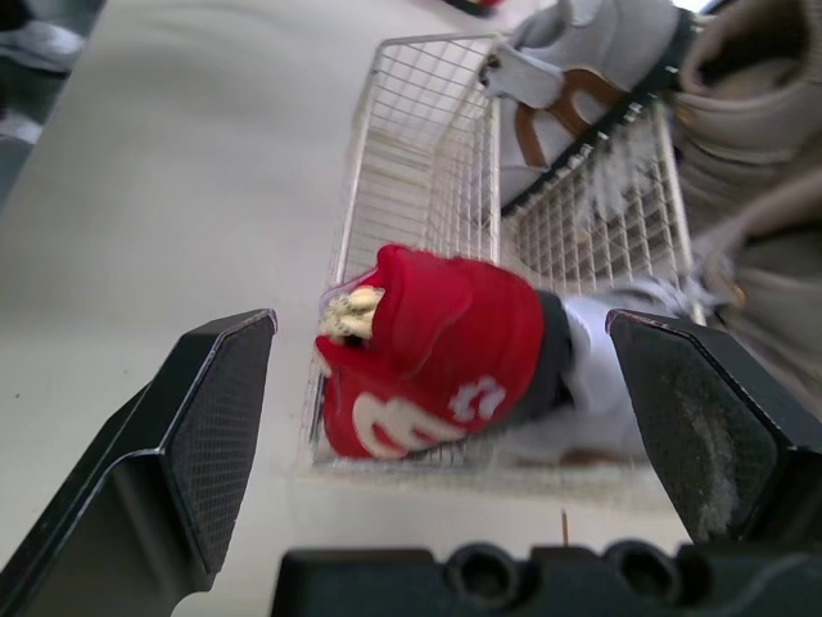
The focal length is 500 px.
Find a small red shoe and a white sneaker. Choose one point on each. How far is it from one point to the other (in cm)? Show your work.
Small red shoe: at (443, 366), depth ~ 14.5 cm
White sneaker: at (41, 45), depth ~ 93.6 cm
Gap across the image ~ 88.1 cm
Depth gap = 93.6 - 14.5 = 79.1 cm
Distance = sqrt(gap across the image**2 + depth gap**2) = sqrt(88.1**2 + 79.1**2) = 118.4 cm
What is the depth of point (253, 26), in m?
0.390
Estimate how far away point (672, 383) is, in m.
0.081
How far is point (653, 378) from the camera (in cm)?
8.7
